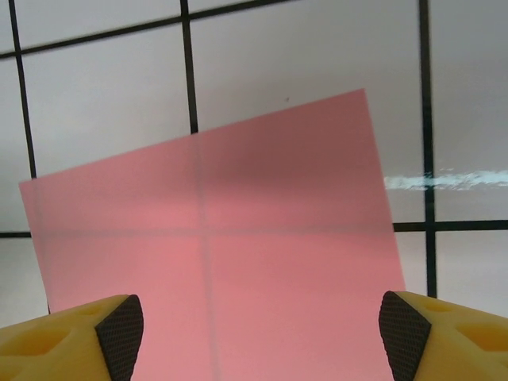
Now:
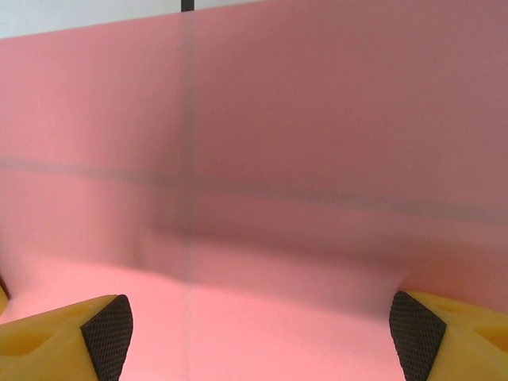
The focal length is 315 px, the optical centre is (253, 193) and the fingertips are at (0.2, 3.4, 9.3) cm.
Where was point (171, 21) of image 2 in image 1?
[185, 140]
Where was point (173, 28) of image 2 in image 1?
[186, 144]
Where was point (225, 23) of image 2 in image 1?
[218, 138]
